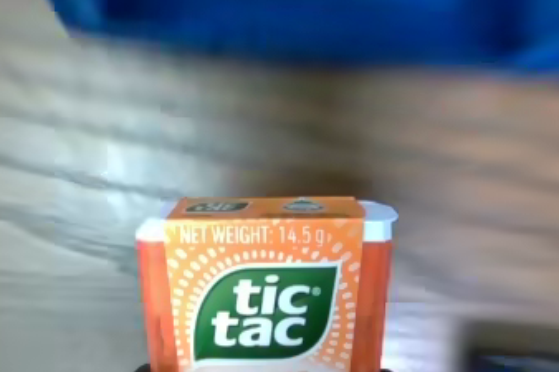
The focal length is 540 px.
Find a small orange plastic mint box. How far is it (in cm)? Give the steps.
Position in the image: (263, 268)
Edges: (149, 348), (381, 348)
Size in the image = 381 - 149 = 232 px
Actual size ~ 3.3 cm
Distance from the camera = focal length * actual size / size in the image = 540 * 3.3 / 232 = 7.7 cm
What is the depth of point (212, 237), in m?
0.072
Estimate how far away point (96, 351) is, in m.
0.149
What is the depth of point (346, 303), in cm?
7.4
